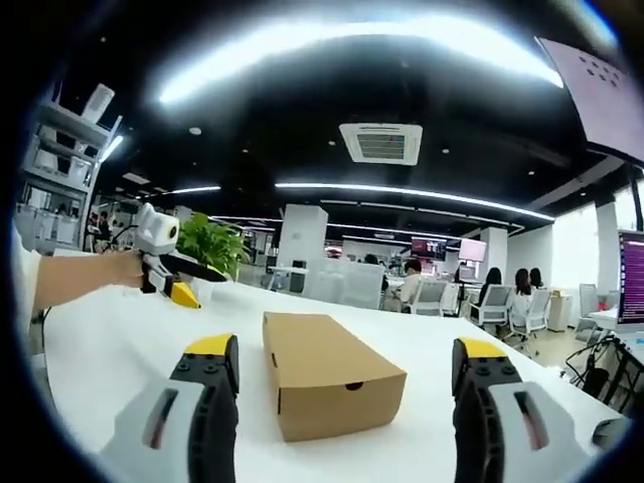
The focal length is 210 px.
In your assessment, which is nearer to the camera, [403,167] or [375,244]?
[403,167]

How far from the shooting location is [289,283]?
14.273 ft

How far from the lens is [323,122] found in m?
2.292

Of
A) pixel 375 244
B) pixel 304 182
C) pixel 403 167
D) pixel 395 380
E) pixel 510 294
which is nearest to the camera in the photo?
pixel 395 380

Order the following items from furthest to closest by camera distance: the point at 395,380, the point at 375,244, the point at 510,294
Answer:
the point at 375,244
the point at 510,294
the point at 395,380

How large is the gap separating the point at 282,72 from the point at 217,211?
4.355 m

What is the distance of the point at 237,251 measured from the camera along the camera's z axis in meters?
0.760

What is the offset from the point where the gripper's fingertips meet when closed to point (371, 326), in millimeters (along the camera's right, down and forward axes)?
(115, 245, 609)

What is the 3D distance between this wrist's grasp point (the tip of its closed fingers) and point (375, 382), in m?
0.130

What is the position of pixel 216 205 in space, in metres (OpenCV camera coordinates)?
(-3.227, -1.053, 4.929)

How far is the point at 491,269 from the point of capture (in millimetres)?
2215

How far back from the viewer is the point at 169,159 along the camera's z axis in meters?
3.054

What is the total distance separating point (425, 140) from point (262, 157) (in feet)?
8.473

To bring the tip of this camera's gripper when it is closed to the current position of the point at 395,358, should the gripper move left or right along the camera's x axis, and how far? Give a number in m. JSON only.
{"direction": "right", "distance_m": 0.132}

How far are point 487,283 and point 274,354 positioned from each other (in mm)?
2847

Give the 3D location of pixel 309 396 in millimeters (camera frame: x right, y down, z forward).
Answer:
(-29, 155, 175)

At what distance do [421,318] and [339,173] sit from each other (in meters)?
3.153

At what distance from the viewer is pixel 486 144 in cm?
203.6

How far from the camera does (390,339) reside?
0.597 meters

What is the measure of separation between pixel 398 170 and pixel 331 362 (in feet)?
11.200

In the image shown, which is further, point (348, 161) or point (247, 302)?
point (348, 161)

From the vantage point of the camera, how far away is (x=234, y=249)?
2.453 feet

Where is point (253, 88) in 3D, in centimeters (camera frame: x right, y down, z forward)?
(-92.2, -171.3, 169.4)

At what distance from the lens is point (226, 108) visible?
6.444 ft

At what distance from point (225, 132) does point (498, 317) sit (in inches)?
183.17

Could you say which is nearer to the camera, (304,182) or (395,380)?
(395,380)

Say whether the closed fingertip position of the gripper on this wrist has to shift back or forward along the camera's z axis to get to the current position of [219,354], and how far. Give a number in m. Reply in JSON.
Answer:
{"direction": "back", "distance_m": 0.056}
